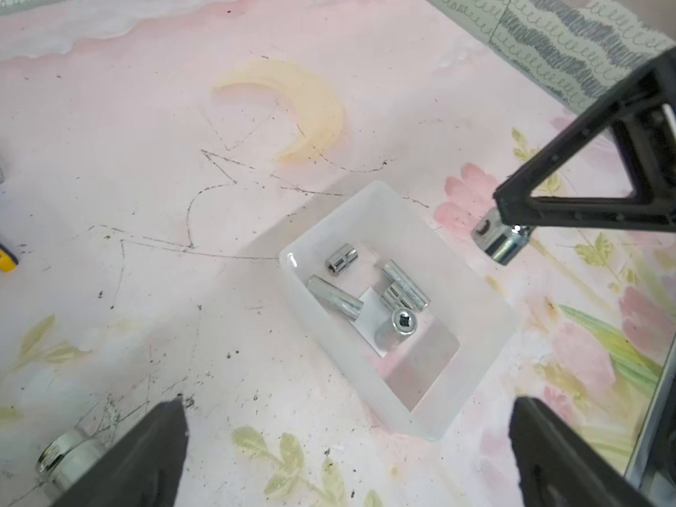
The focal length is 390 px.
What lateral offset separates the small socket at x=341, y=259 from the gripper's fingertips?
Roughly 0.005 metres left.
Would the small socket at x=341, y=259 remain out ahead of the end effector after it moves 0.4 metres forward?
no
